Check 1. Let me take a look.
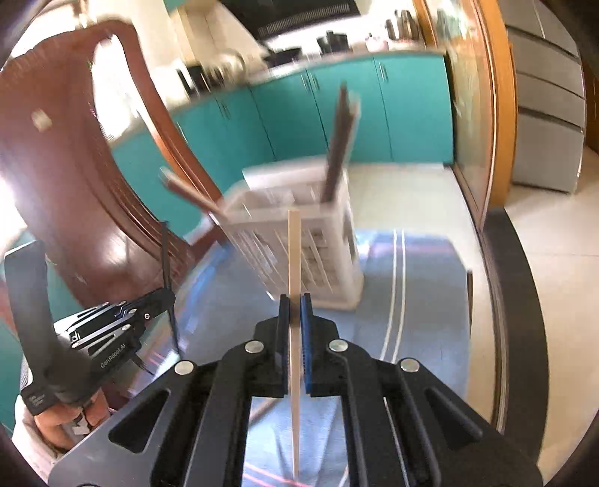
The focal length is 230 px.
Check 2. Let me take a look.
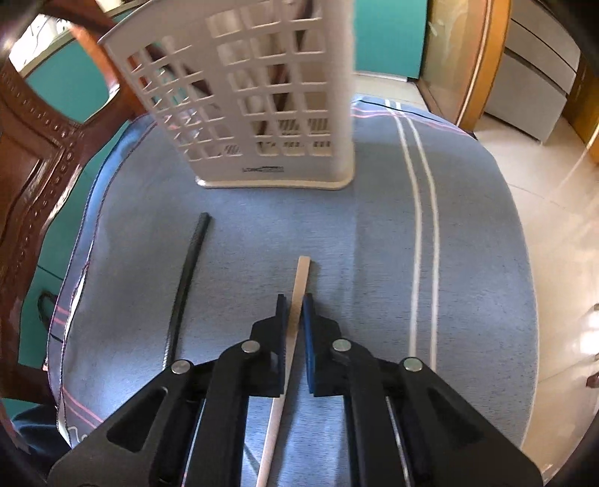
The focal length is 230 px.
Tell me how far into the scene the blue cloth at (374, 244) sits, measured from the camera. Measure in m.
0.14 meters
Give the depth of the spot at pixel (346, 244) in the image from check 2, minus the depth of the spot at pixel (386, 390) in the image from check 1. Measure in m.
0.08 meters
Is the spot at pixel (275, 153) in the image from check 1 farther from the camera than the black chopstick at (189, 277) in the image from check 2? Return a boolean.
true
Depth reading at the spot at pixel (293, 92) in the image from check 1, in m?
1.26 meters
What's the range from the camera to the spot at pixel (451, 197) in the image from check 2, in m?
0.14 meters
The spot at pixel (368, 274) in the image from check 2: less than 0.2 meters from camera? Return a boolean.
true
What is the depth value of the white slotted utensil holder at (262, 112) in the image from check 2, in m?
0.12 meters
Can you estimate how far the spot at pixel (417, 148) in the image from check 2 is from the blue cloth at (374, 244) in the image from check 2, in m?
0.10 meters
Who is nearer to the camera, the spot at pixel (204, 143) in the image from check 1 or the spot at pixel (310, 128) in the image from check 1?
the spot at pixel (204, 143) in the image from check 1
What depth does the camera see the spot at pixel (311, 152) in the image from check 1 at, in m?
1.54 meters
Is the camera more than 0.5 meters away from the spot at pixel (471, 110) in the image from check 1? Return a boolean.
true
